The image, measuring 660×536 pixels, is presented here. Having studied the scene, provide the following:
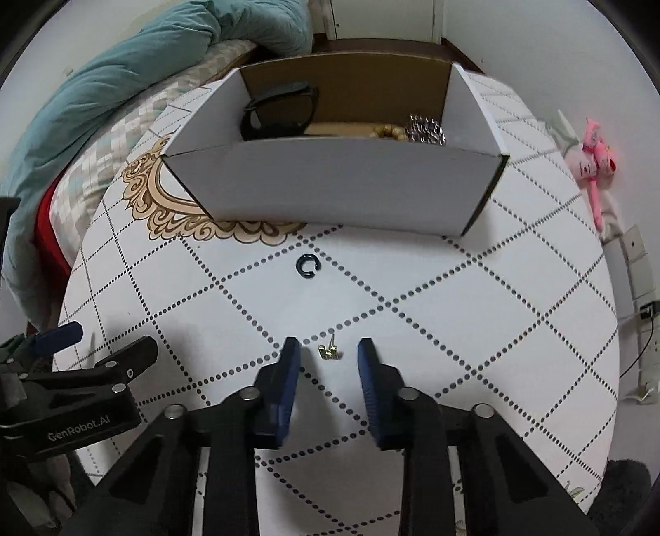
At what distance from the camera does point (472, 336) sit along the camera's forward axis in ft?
0.409

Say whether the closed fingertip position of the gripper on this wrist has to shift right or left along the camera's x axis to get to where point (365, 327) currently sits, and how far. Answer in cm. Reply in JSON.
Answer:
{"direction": "right", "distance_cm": 1.9}

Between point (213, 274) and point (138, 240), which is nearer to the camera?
point (213, 274)

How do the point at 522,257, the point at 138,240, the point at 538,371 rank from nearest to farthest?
1. the point at 538,371
2. the point at 522,257
3. the point at 138,240

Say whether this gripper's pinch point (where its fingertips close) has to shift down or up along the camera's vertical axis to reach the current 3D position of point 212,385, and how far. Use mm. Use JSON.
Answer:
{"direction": "down", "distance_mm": 27}

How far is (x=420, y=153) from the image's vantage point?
0.303 feet

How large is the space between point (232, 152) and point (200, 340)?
11.2cm

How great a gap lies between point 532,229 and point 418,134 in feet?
0.385

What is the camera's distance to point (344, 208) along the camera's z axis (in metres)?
0.141

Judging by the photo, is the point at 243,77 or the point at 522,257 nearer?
the point at 522,257

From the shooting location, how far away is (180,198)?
7.61 inches

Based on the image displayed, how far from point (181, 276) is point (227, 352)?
0.070m

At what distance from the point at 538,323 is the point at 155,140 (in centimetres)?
45.8

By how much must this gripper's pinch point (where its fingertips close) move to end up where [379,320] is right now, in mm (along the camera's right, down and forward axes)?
(27, -14, 6)

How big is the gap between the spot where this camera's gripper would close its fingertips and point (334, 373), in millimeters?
13

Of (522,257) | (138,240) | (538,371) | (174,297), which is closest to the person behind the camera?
(538,371)

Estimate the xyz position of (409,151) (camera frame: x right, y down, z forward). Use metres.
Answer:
(0.034, -0.054, 0.093)

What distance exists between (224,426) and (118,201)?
30.3 centimetres

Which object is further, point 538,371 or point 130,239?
point 130,239

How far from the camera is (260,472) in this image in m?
0.110

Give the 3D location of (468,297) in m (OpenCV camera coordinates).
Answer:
(0.082, 0.010, 0.133)

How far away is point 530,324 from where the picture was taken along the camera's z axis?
0.120 metres

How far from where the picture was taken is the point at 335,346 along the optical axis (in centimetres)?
13.2

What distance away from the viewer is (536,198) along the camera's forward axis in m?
0.151

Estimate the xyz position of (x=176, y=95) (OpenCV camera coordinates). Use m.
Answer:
(-0.304, -0.368, 0.338)

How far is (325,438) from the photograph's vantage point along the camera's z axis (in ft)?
0.379

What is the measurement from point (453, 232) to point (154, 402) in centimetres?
22.9
